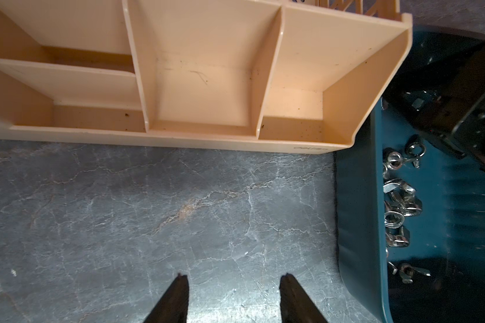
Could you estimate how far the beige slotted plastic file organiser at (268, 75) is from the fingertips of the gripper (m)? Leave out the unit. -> 0.115
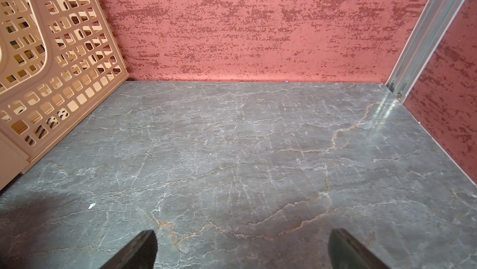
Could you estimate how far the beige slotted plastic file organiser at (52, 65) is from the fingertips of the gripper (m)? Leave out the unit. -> 0.370
